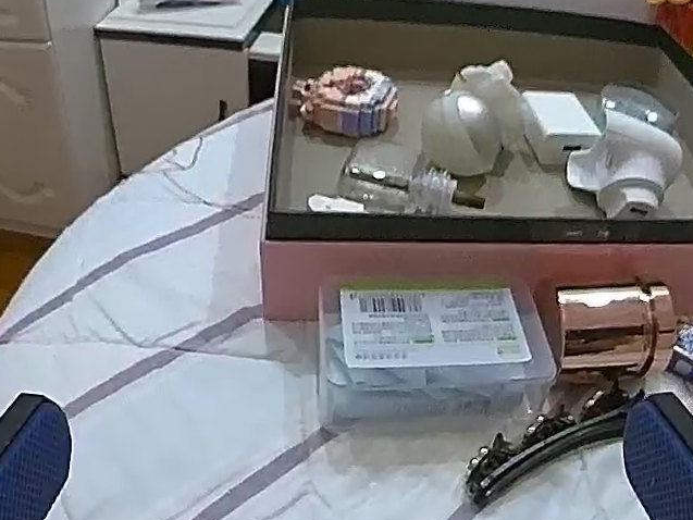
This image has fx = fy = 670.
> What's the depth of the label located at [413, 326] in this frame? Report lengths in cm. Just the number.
25.5
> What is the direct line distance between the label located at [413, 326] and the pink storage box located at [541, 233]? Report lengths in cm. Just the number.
6.6
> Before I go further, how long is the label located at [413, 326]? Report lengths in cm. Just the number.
7.1
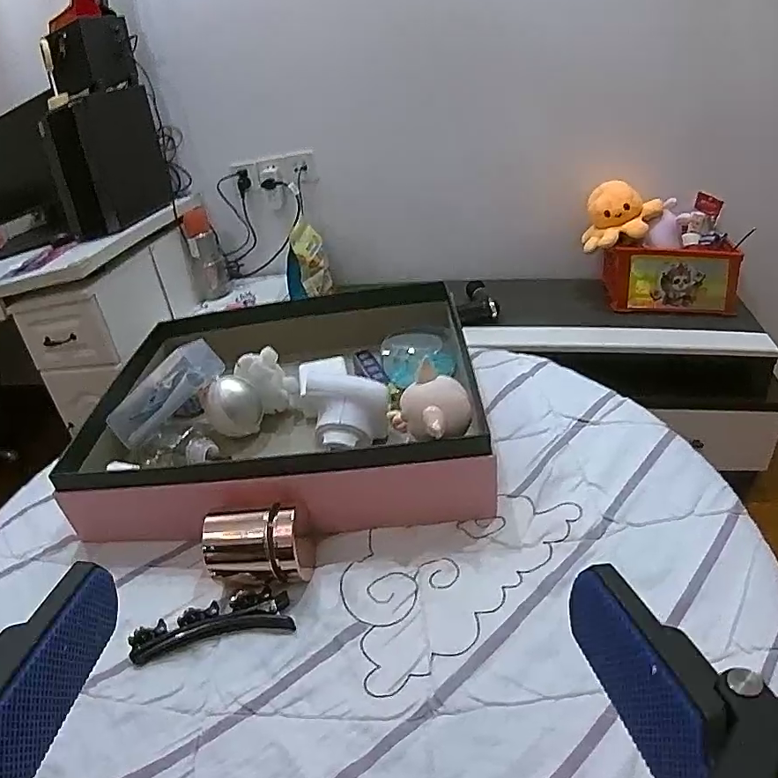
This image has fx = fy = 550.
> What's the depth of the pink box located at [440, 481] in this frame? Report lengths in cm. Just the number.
29.5
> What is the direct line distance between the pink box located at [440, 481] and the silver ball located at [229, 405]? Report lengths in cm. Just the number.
17.3
